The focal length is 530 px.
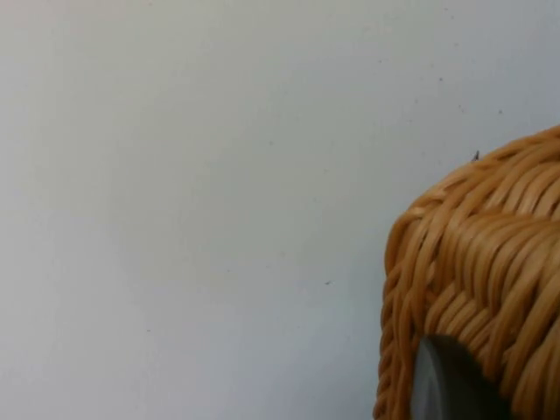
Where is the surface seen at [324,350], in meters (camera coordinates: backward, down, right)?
(-0.311, 0.076, 0.024)

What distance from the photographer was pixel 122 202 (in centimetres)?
23.1

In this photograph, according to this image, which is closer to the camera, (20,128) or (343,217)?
(20,128)

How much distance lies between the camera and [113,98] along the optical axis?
21.9 centimetres

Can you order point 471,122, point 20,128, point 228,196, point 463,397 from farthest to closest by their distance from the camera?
point 471,122 > point 228,196 > point 20,128 > point 463,397

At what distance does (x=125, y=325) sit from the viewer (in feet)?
0.806

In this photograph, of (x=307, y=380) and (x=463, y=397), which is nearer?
(x=463, y=397)

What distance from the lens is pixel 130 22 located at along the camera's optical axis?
0.704 ft

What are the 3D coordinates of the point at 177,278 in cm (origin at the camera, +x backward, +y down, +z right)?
(-25.3, 2.8, -5.0)

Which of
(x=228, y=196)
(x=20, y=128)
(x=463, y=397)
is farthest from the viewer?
(x=228, y=196)

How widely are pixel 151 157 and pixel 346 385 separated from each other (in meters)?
0.184

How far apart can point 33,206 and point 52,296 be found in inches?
1.54

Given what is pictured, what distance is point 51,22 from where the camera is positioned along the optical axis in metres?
0.200

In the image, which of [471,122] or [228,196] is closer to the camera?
[228,196]

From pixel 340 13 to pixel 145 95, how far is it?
0.105 meters

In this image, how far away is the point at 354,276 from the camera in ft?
1.008

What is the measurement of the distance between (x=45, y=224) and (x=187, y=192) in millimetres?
60

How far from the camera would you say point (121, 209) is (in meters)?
0.232

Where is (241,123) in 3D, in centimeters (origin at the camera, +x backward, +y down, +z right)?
(-25.0, -4.5, -1.9)

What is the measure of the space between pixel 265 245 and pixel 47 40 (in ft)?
0.436

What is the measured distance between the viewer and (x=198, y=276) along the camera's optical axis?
258mm

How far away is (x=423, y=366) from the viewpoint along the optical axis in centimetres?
11.3
